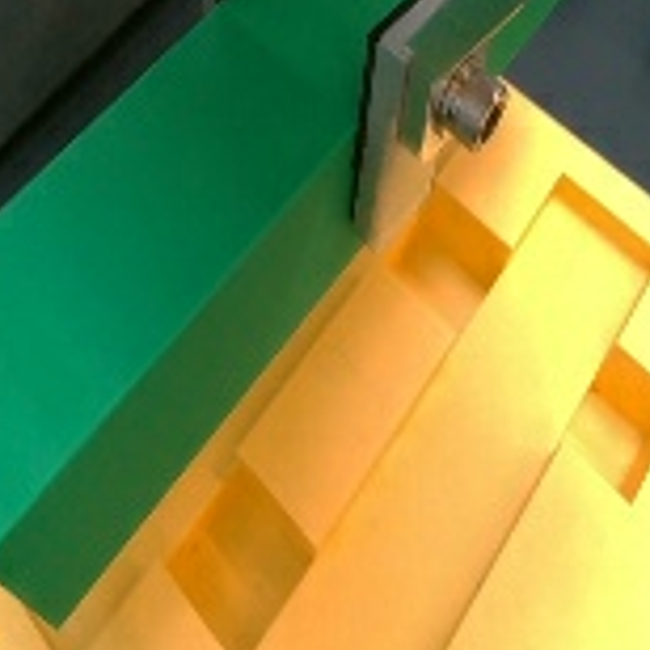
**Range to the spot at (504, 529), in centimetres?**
approximately 21.1cm

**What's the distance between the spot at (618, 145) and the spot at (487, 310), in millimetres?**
approximately 131mm

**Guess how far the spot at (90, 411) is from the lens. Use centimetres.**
approximately 9.6cm

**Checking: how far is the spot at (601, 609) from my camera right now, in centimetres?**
approximately 19.5cm

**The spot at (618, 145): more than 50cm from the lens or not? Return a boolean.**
false

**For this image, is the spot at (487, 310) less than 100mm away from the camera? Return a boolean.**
false

